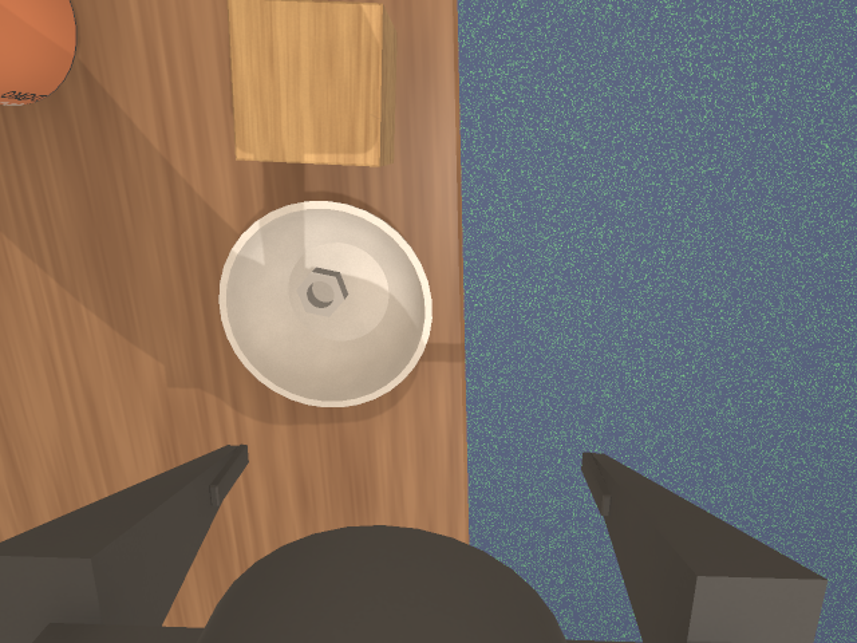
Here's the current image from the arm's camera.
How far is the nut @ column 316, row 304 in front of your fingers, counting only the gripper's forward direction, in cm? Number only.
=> 8.8
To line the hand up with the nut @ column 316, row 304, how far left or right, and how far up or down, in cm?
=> left: 5.0 / up: 2.8
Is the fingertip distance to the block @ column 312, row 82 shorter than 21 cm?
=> yes
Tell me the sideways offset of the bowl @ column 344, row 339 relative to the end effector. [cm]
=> left: 3.9
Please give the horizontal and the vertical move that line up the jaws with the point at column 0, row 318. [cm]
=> left: 21.2 / up: 1.7
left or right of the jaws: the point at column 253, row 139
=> left
